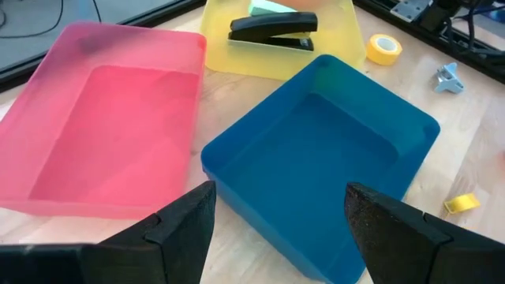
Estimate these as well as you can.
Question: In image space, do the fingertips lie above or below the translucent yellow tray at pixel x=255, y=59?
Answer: The fingertips appear below the translucent yellow tray at pixel x=255, y=59 in the shot.

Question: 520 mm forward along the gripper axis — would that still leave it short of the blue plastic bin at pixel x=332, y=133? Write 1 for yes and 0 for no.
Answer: 0

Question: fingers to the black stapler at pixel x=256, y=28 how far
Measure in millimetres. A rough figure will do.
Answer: About 381 mm from the black stapler at pixel x=256, y=28.

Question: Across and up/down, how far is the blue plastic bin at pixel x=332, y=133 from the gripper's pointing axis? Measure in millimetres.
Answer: The alignment correction needed for the blue plastic bin at pixel x=332, y=133 in the gripper's own frame is 105 mm right and 59 mm down.

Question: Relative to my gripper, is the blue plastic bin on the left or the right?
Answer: I'd say right.

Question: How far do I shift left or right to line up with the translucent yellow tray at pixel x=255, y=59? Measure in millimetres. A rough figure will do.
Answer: For the translucent yellow tray: 10 mm left.

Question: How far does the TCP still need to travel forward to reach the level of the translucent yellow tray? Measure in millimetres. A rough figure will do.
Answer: 317 mm ahead.

